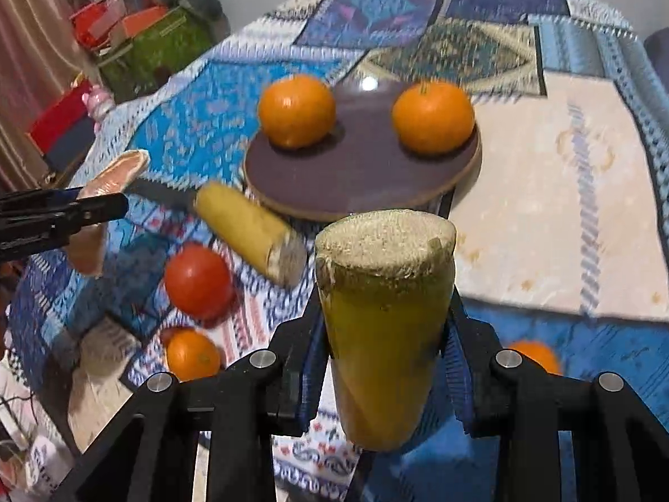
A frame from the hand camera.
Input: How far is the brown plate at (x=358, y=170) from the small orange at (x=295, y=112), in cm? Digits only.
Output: 7
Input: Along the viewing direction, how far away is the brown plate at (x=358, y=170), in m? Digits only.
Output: 0.27
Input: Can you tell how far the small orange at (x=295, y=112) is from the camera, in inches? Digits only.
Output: 10
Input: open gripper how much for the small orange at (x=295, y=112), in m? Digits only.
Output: 0.07
